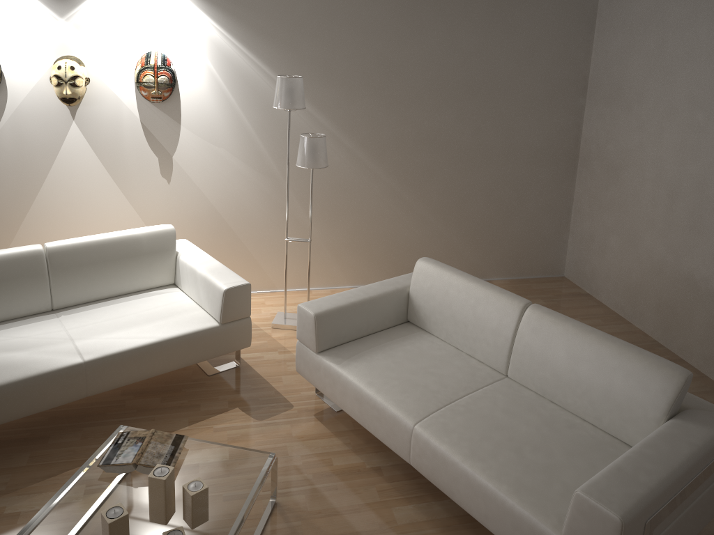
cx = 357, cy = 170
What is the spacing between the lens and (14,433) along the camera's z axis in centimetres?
292

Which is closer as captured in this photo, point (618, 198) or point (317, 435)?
point (317, 435)

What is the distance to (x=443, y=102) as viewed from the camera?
15.1 ft

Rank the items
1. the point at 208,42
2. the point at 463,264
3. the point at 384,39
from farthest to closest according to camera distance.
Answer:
the point at 463,264
the point at 384,39
the point at 208,42

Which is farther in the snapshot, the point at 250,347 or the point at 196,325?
the point at 250,347

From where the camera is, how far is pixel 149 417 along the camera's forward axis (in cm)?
308

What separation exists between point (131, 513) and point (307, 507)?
74cm

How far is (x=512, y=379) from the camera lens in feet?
9.33

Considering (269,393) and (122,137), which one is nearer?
(269,393)

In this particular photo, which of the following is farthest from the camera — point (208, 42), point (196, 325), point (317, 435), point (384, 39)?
point (384, 39)

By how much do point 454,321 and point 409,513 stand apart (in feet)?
3.00

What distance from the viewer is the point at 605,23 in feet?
15.2

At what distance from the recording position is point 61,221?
164 inches

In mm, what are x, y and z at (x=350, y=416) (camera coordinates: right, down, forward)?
(-34, 1280, 3161)

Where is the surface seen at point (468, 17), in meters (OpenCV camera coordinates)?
(0.83, -1.13, 4.51)

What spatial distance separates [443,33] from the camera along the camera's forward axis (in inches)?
177

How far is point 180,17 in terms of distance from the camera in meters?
4.05

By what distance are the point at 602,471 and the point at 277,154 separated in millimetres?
2978

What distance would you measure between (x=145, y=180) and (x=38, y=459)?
193 cm

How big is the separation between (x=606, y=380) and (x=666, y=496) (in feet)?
1.84

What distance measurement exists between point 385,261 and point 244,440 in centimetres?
209

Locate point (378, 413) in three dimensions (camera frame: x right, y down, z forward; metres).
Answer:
(0.09, 1.07, 2.67)

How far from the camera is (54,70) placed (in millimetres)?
3868
